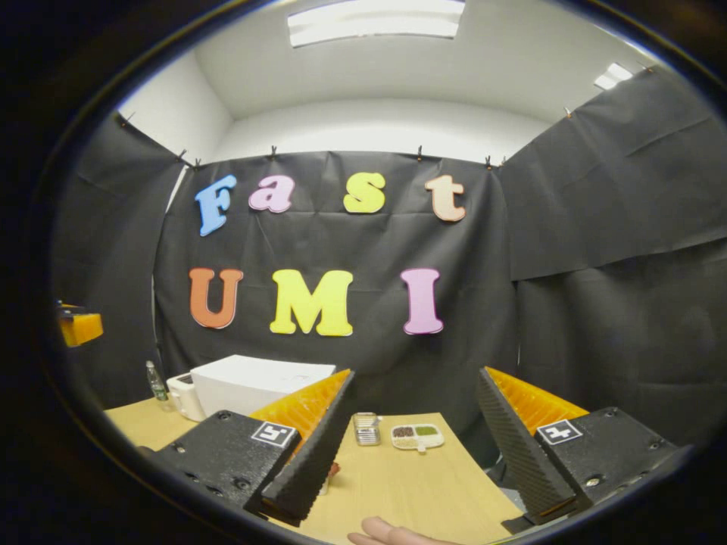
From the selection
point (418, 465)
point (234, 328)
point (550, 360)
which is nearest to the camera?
point (418, 465)

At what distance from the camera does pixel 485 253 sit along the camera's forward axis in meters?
1.04

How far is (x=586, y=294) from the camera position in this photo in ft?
1.96

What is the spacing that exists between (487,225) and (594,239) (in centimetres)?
55.0

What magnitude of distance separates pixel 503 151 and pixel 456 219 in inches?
29.02

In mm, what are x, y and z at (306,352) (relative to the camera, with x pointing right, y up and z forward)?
(-257, -383, 1016)

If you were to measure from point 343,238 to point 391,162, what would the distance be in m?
0.52

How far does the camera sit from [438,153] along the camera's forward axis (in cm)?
121.3

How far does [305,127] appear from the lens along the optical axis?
131.2 centimetres

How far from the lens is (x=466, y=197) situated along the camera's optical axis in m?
1.11

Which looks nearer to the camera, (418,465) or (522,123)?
(418,465)

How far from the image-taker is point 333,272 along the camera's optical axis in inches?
41.92

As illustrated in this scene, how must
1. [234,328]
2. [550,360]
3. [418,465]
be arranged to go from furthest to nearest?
[234,328]
[550,360]
[418,465]

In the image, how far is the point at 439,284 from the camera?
3.297 feet

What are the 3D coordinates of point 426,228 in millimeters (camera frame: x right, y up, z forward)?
(275, 225, 1069)

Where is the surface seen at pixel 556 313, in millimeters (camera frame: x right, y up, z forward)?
(724, -161, 723)

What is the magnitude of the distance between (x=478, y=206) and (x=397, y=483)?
126.8 cm

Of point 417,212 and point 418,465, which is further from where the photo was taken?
point 417,212

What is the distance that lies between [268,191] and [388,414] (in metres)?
1.32

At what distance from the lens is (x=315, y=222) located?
1.10m

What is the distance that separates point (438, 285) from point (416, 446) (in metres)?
0.72

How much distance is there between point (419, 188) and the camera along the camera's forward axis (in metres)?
1.13

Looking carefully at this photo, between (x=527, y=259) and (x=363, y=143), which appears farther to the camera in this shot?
(x=363, y=143)
